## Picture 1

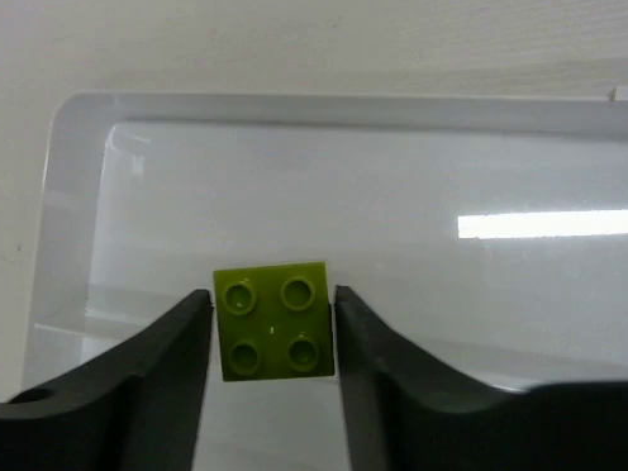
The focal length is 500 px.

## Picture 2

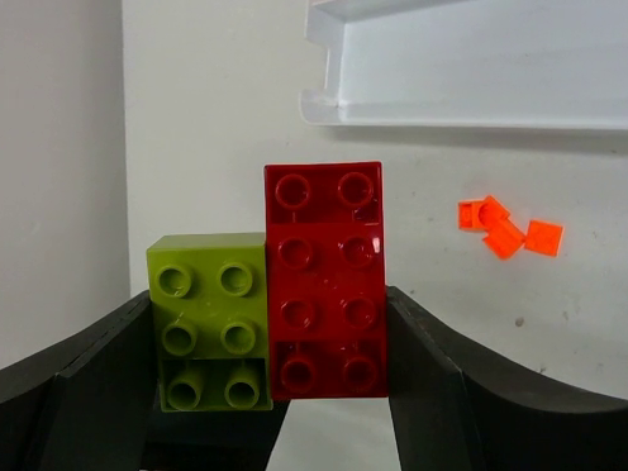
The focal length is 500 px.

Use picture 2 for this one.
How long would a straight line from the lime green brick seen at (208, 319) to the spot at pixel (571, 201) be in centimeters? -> 20.0
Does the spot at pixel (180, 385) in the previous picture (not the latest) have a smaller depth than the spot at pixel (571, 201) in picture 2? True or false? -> true
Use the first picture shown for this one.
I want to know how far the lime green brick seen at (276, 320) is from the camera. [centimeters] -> 13.8
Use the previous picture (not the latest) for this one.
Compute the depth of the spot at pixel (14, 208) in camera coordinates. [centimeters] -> 25.2
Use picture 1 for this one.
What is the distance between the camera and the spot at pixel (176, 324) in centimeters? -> 11.0
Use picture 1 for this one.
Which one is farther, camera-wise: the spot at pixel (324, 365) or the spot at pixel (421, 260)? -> spot at pixel (421, 260)
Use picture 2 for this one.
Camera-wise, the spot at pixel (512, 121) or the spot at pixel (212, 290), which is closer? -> spot at pixel (212, 290)
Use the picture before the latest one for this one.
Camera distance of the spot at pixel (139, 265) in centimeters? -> 23.0
